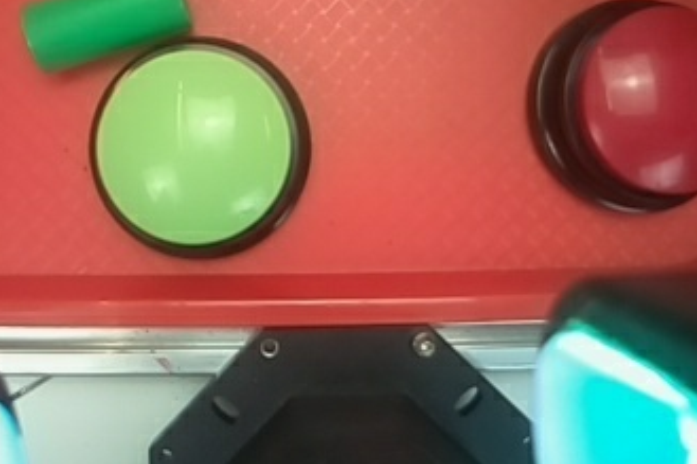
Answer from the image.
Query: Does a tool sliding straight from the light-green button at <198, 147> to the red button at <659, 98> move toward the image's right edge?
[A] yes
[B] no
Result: [A] yes
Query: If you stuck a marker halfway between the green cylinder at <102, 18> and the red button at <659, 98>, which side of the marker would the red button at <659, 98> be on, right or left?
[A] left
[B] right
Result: [B] right
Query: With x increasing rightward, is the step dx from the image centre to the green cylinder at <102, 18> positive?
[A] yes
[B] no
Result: [B] no
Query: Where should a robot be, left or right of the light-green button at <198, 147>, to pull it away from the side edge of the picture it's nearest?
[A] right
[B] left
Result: [A] right
